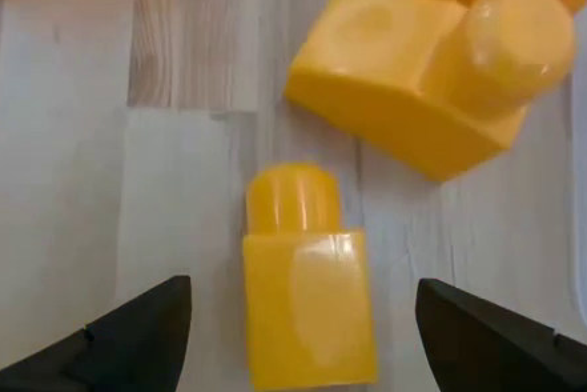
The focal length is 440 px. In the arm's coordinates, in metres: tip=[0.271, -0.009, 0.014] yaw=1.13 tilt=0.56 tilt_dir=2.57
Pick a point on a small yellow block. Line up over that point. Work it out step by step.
Small yellow block: pixel (308, 292)
Spot straight below the gripper: (308, 295)
Error right in the image ~ 0.000 m
Error up in the image ~ 0.001 m
Image right, in the arm's axes = (cos(yaw), sin(yaw)) = (cos(1.13), sin(1.13)) = (0.427, 0.904)
Image up, in the arm's axes = (-sin(yaw), cos(yaw)) = (-0.904, 0.427)
Move = error right * image right + error up * image up = 0.000 * (0.427, 0.904) + 0.001 * (-0.904, 0.427) = (-0.001, 0.000) m
Goal = tip + move = (0.271, -0.009) + (-0.001, 0.000) = (0.270, -0.009) m
Distance to move = sqrt((-0.001)**2 + 0.000**2) = 0.001 m
Lined up before moving (within 0.02 m)? 0.001 < 0.02, so yes
